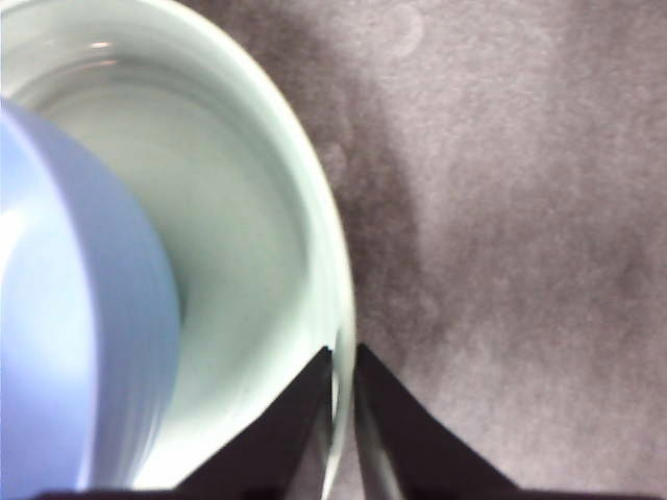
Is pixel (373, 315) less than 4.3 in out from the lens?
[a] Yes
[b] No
b

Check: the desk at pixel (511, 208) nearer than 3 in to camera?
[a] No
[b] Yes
a

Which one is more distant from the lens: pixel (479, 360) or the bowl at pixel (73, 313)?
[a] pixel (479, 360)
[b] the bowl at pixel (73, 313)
b

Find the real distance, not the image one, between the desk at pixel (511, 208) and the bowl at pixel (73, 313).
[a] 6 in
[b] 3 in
a

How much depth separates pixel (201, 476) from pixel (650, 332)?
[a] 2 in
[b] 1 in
a

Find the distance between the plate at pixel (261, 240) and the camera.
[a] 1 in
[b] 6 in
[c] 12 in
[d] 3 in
b

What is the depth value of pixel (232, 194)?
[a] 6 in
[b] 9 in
a

